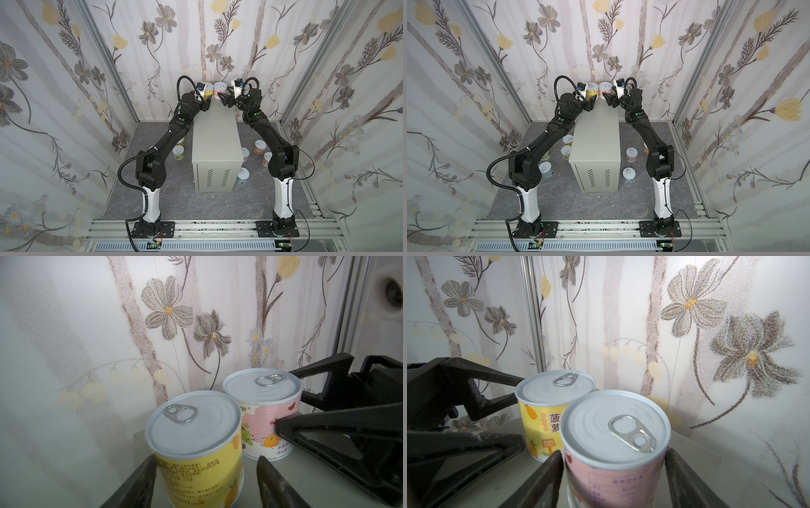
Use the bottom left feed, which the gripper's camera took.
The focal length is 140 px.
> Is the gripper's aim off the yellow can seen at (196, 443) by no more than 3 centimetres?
Yes
